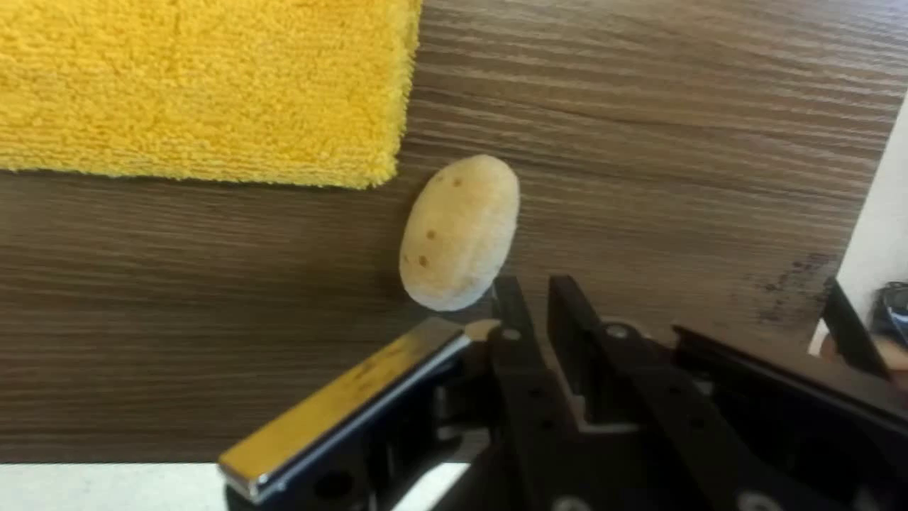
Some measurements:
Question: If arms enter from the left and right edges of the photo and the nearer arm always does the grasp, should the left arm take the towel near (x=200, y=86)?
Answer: Yes.

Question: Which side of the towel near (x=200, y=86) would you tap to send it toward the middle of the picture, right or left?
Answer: Left.

